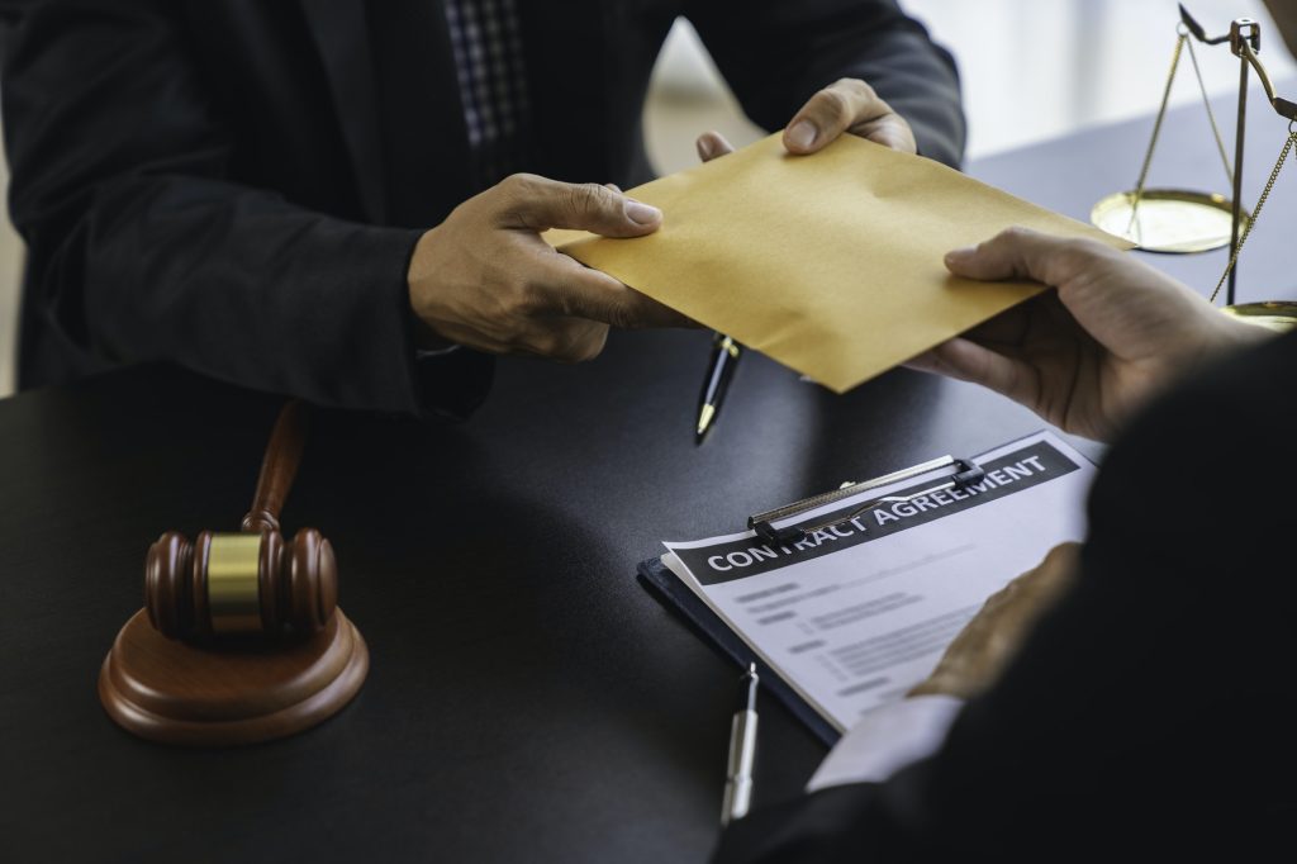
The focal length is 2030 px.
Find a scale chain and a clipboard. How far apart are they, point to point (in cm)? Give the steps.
Scale chain: pixel (1154, 131), depth ≈ 144.2 cm
Clipboard: pixel (793, 533), depth ≈ 106.4 cm
Gap across the image ≈ 39.0 cm
Depth gap = 144.2 − 106.4 = 37.8 cm
Total distance = √(gap across the image² + depth gap²) = √(39.0² + 37.8²) = 54.3 cm
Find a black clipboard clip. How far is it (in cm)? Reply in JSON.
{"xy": [854, 487], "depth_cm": 109.7}
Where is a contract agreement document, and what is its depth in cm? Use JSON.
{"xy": [888, 577], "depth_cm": 103.2}
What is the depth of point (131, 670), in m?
0.981
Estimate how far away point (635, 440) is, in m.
1.194
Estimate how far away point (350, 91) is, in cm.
146.5
